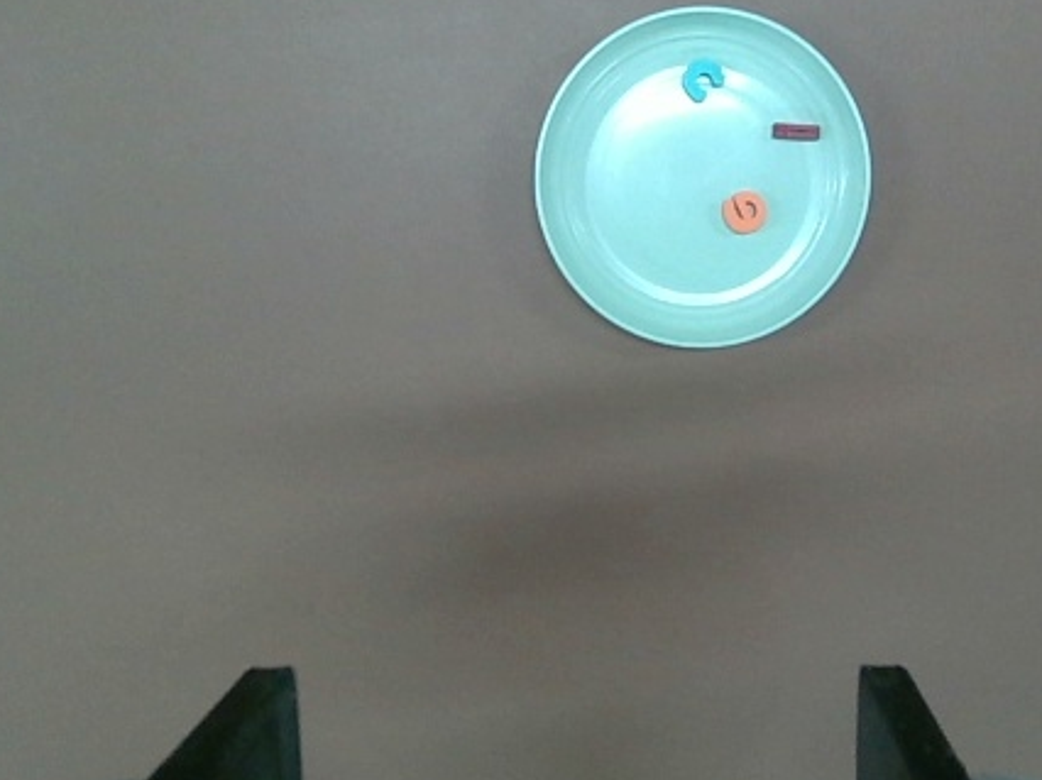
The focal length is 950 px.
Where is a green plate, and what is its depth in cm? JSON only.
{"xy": [659, 128], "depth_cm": 56.5}
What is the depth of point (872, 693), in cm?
13.7
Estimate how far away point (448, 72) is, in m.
0.560
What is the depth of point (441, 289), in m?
0.579
